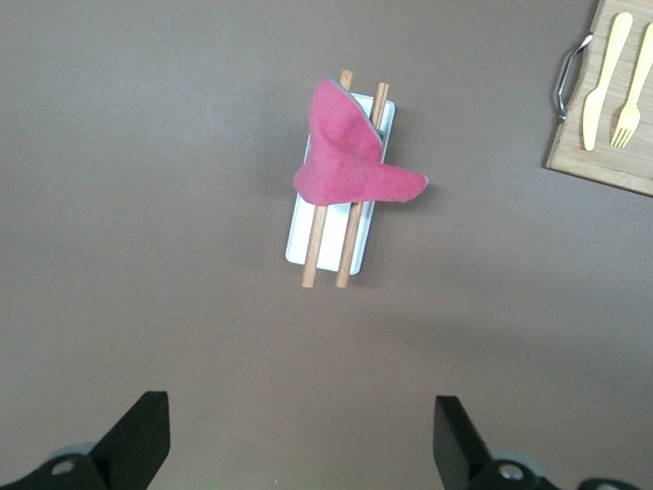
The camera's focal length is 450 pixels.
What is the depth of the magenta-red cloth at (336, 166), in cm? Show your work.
Physical span ≈ 10.9 cm
Opposite edges: (303, 197), (376, 132)
Span in pixels = √((376 − 303)² + (197 − 132)²) = 98 px
Distance from the camera = focal length × physical span ÷ span in pixels = 450 × 10.9 ÷ 98 = 50.1 cm
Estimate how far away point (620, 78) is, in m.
0.584
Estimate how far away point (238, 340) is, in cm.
66.0
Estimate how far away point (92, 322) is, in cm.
65.8
